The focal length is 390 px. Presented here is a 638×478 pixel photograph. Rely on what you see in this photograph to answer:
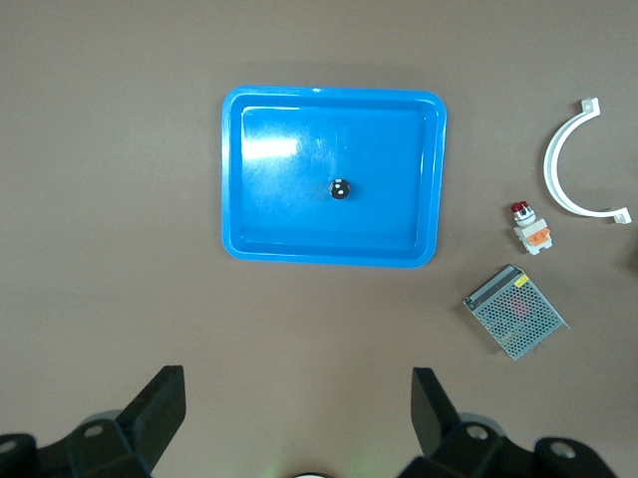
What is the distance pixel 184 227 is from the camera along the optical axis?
637 millimetres

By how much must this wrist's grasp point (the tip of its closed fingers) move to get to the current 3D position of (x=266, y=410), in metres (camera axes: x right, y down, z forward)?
(-0.088, 0.236, 0.521)

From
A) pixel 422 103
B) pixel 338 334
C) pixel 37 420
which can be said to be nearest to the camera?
pixel 422 103

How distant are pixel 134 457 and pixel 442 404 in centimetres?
8.7

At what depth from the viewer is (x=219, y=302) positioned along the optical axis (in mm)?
655

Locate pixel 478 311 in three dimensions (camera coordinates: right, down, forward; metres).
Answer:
(0.244, 0.106, 0.603)

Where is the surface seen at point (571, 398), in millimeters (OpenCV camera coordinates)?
(430, 268, 659)

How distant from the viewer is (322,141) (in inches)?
23.85

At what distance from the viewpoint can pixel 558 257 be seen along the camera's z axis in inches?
24.45

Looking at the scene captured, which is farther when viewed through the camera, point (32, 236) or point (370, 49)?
point (32, 236)

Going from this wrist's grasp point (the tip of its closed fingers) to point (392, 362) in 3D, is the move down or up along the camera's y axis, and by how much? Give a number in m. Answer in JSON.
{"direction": "down", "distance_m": 0.143}

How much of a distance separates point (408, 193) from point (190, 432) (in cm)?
57.2

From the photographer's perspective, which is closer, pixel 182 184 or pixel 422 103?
pixel 422 103

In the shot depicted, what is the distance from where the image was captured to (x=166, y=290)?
0.655 m

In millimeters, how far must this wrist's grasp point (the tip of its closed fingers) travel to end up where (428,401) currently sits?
61

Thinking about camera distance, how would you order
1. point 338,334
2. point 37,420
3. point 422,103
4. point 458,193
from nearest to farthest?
point 422,103 → point 458,193 → point 338,334 → point 37,420

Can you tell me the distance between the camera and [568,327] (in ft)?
2.068

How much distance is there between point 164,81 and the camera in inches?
23.65

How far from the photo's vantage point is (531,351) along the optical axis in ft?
2.125

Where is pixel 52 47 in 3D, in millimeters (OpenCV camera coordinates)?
(-422, -307, 599)

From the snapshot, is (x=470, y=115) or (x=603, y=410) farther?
(x=603, y=410)

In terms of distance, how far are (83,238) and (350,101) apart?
0.495 meters

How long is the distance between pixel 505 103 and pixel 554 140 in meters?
0.093

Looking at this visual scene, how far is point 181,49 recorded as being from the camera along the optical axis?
1.943 ft

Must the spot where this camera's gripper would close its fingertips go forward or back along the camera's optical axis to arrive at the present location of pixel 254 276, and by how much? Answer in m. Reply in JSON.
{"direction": "forward", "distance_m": 0.481}

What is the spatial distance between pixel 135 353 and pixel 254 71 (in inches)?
20.41

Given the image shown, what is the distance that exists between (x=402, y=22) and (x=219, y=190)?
0.380 metres
